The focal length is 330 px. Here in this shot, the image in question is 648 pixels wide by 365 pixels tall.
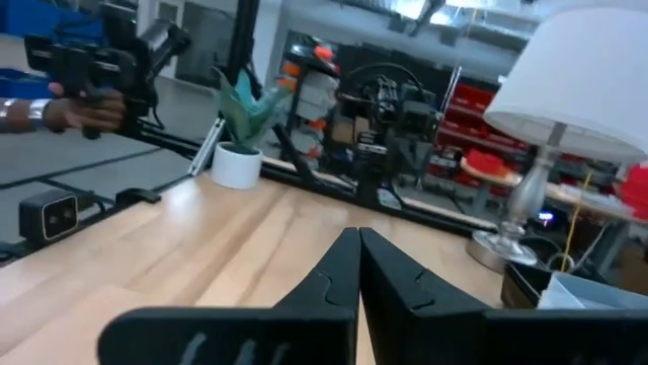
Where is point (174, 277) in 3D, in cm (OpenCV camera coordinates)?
(-16.8, 10.4, 36.6)

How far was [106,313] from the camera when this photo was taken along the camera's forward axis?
0.295 m

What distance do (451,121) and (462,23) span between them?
136.6cm

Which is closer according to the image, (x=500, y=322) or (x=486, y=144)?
(x=500, y=322)

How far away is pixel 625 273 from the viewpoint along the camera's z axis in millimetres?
2952

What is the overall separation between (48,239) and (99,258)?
57 millimetres

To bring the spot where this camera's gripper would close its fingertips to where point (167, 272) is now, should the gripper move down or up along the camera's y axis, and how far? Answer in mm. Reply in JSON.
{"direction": "down", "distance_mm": 81}

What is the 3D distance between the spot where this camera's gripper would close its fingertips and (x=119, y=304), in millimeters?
302

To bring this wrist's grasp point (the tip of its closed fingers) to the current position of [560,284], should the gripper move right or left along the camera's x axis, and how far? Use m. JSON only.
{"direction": "right", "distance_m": 0.216}

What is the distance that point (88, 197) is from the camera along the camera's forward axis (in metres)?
0.417

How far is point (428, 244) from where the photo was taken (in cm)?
65.3

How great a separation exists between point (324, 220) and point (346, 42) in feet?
15.339

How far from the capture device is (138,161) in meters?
0.673

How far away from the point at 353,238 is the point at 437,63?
16.481 feet

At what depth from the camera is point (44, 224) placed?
0.347m

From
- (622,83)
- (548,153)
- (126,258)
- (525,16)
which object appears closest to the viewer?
(126,258)

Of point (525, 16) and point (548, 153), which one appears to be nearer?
point (548, 153)

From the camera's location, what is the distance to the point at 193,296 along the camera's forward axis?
34.5 cm

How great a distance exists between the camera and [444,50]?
14.786ft

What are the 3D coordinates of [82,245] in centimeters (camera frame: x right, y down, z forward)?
(-27.9, 7.1, 37.4)

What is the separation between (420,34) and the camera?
4.558 m

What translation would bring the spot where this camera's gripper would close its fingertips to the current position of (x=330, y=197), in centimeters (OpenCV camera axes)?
(0.3, 1.1, 65.3)

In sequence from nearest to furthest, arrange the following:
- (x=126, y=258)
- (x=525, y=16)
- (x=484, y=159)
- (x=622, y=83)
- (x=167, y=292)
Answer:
(x=167, y=292) → (x=126, y=258) → (x=622, y=83) → (x=484, y=159) → (x=525, y=16)

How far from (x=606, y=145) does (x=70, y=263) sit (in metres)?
0.790

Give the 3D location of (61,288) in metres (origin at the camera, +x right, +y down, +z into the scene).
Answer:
(-0.249, 0.098, 0.307)
